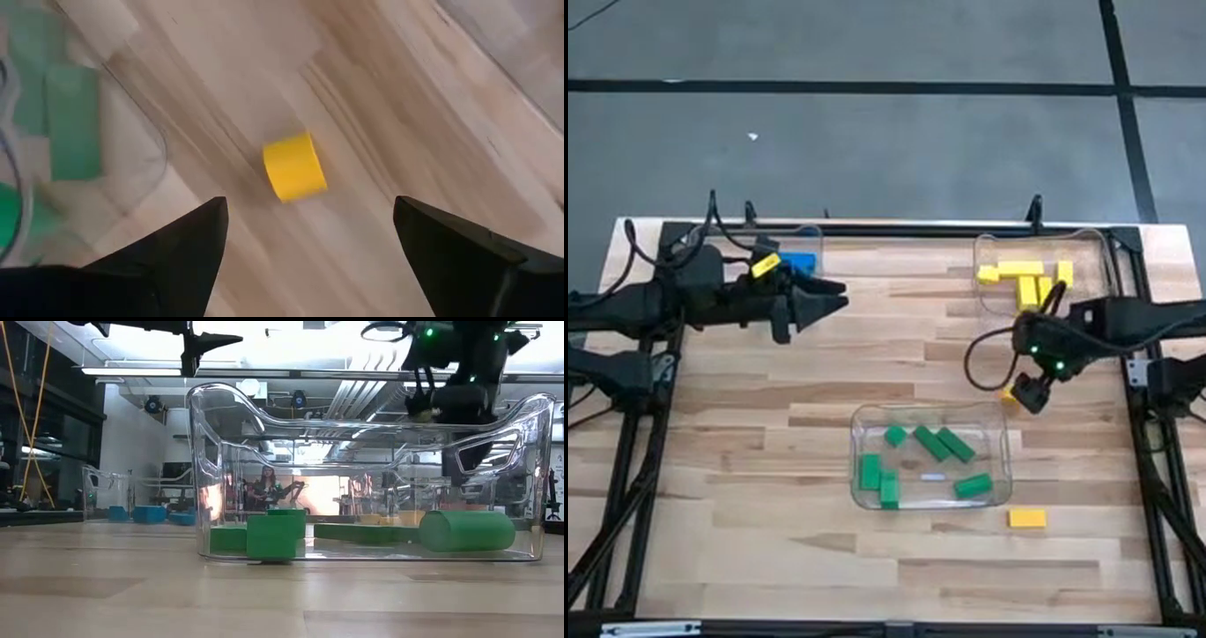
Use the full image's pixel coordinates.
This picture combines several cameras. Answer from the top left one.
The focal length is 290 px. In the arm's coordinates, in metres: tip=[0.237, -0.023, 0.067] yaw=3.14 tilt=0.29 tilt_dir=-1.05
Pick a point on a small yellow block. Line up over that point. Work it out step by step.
Small yellow block: pixel (295, 167)
Going straight down, the gripper lands at: (321, 180)
Gap right in the image ≈ -0.015 m
Gap up in the image ≈ 0.007 m
Image right, in the arm's axes = (cos(yaw), sin(yaw)) = (cos(3.14), sin(3.14)) = (-1.000, 0.002)
Image up, in the arm's axes = (-sin(yaw), cos(yaw)) = (-0.002, -1.000)
Move = gap right × image right + gap up × image up = -0.015 × (-1.000, 0.002) + 0.007 × (-0.002, -1.000) = (0.015, -0.007) m
Target = tip + move = (0.237, -0.023) + (0.015, -0.007) = (0.252, -0.030) m
Distance to move = √(0.015² + (-0.007)²) = 0.017 m
Lined up to begin with (within 0.02 m)? 0.017 < 0.02, so yes
